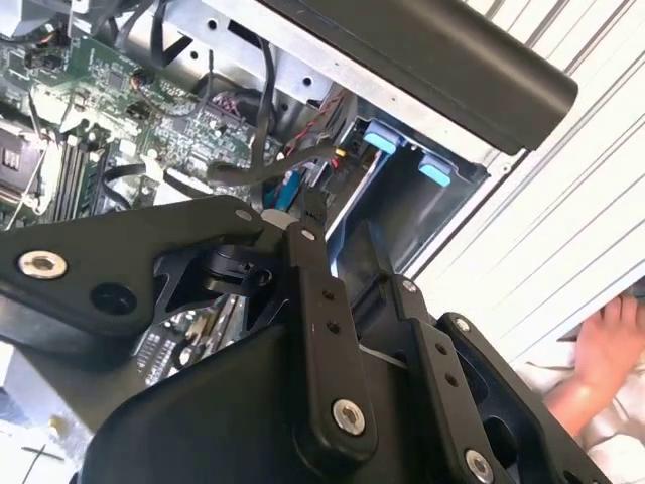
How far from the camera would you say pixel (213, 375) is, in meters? Looks like 0.068 m.
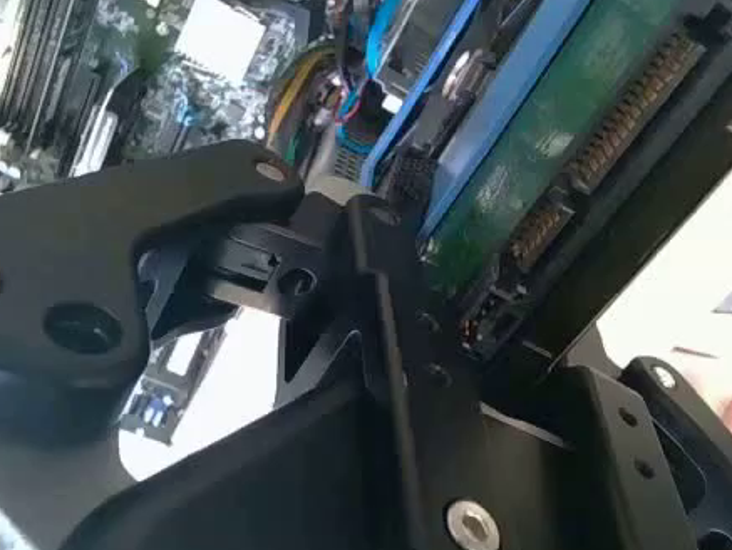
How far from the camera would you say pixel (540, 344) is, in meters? Looks like 0.107 m.
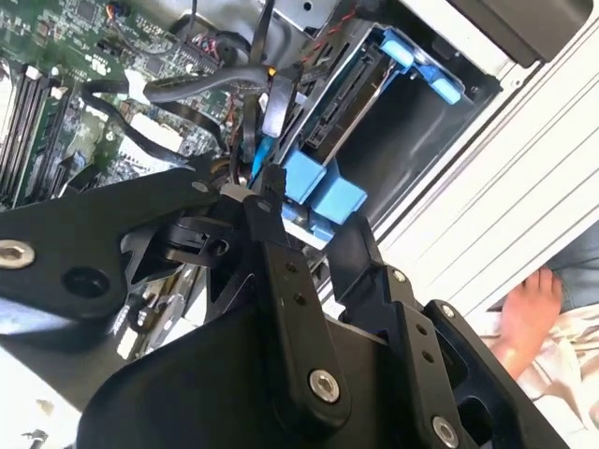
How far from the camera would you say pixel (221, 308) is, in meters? Looks like 0.101 m.
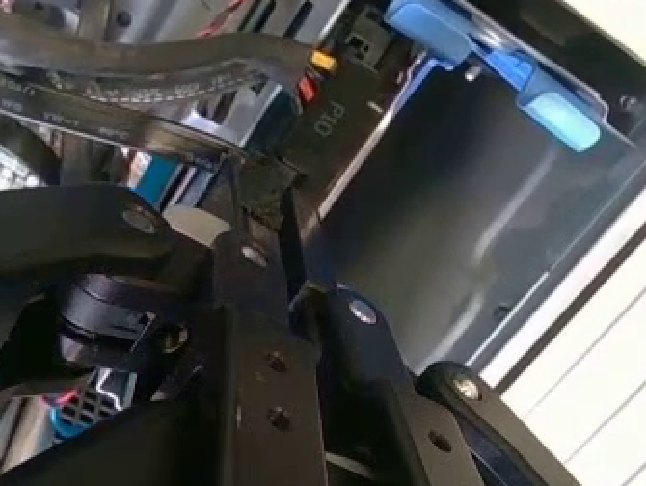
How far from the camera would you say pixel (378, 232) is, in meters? Looks like 0.248 m.
